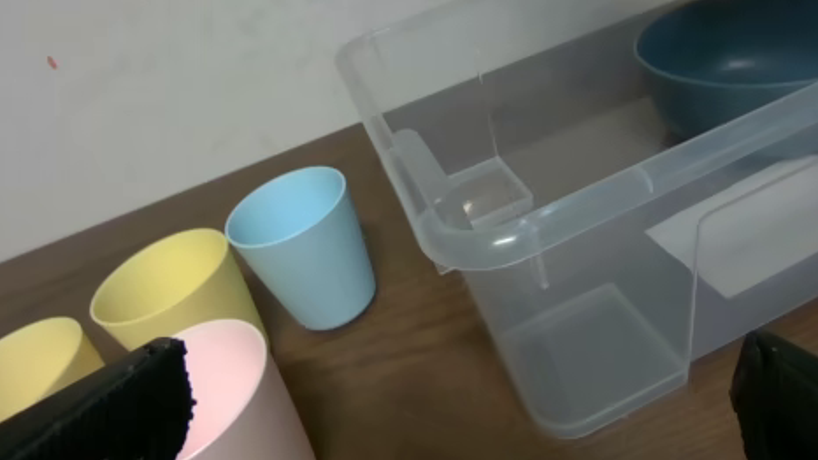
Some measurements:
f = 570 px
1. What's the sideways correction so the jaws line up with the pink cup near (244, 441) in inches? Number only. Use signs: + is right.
-3.1
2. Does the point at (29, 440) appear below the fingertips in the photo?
yes
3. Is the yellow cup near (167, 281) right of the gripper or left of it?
left
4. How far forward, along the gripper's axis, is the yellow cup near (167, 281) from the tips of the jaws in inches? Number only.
8.2
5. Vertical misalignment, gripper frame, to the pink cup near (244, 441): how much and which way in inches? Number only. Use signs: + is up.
-4.7
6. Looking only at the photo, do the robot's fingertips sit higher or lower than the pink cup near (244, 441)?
higher
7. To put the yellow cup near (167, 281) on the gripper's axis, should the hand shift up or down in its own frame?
down
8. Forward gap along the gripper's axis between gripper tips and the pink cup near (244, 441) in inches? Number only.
3.0
